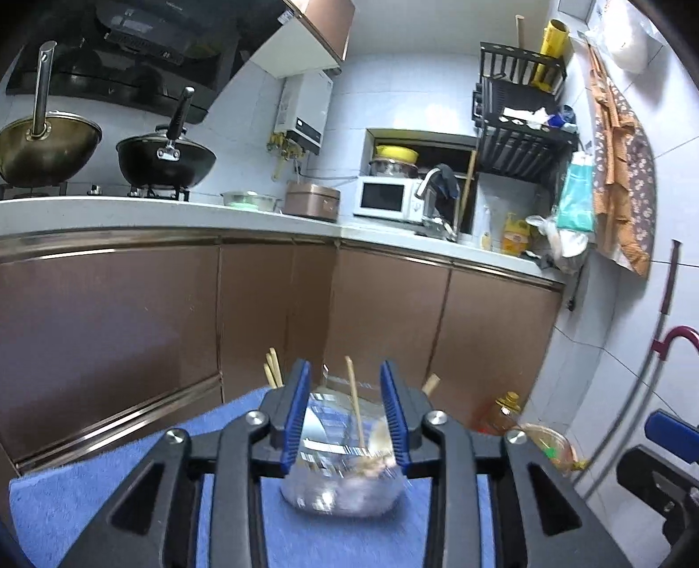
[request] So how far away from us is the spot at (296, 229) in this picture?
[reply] It's about 75.3 cm away.
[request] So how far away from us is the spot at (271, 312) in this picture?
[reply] It's about 74.2 cm away.
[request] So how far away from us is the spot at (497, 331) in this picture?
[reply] It's about 86.3 cm away.
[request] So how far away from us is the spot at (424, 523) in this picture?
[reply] It's about 22.4 cm away.
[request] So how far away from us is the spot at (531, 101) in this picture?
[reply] It's about 75.5 cm away.
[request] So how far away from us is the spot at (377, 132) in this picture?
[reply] It's about 153.4 cm away.
